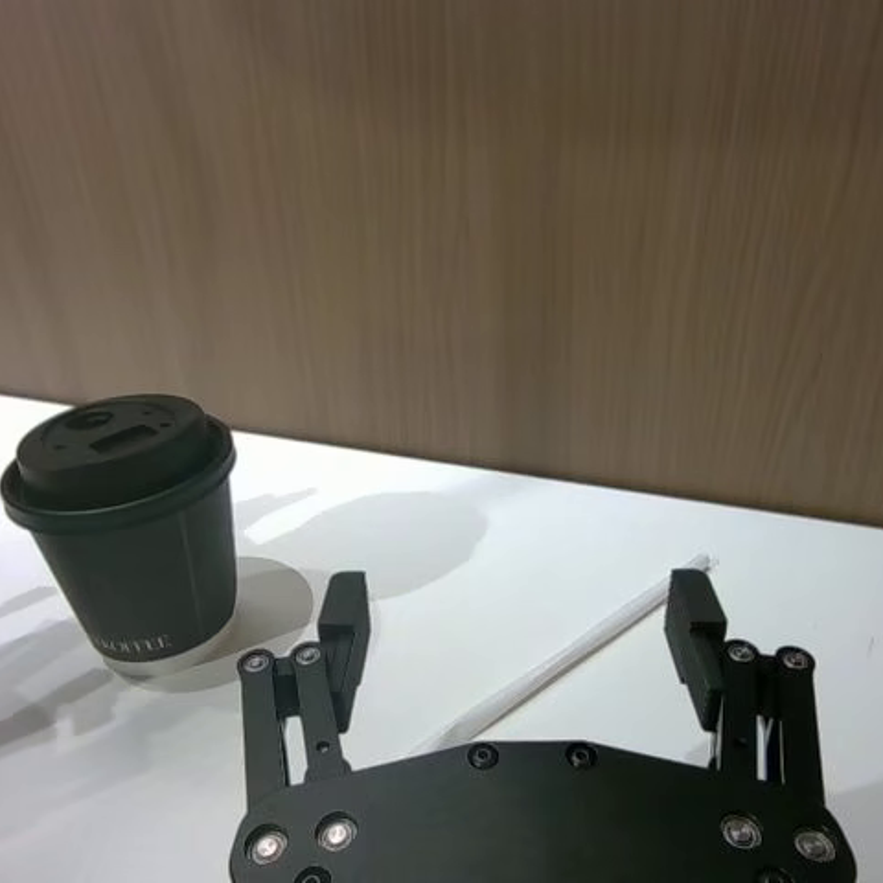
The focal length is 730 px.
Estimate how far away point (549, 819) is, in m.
0.106
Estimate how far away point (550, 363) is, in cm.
41.4
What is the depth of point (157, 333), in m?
0.509
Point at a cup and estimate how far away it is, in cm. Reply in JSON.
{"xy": [120, 492], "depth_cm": 26.5}
